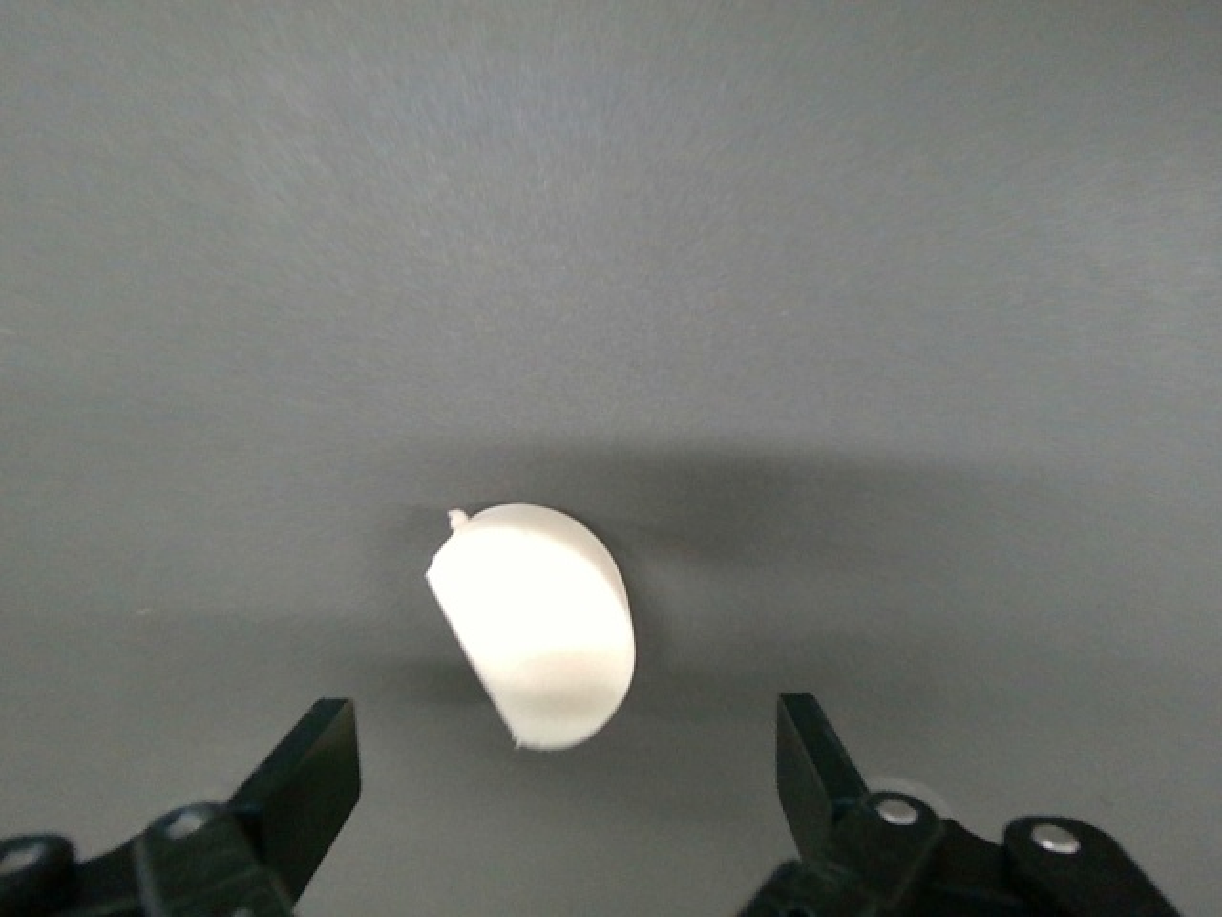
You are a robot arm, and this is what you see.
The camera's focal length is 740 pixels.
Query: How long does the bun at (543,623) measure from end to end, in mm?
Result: ~67 mm.
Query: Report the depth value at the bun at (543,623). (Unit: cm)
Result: ~19.2 cm.
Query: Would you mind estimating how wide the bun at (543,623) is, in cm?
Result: ~4.6 cm.
